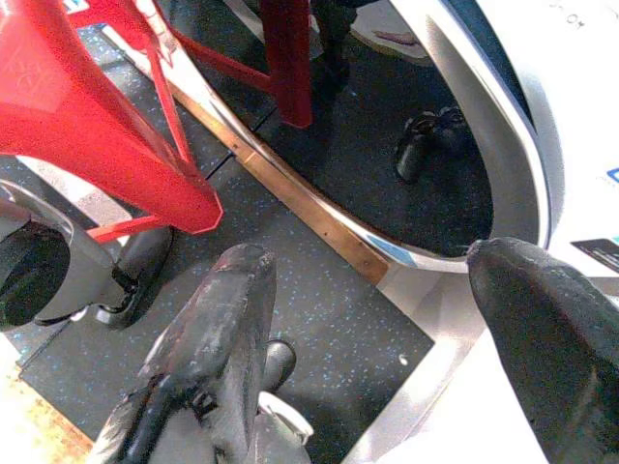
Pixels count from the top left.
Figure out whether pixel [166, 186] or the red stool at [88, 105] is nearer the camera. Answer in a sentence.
That's the red stool at [88, 105].

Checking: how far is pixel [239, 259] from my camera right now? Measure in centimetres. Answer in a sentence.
Pixel [239, 259] sits about 8.1 cm away.

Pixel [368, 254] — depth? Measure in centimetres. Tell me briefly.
77.0 cm from the camera.

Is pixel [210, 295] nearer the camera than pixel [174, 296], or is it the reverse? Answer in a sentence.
The closer one is pixel [210, 295].

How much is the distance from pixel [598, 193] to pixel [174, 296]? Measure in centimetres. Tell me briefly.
~61.2 cm

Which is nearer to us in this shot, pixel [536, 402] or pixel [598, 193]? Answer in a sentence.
Pixel [536, 402] is closer.

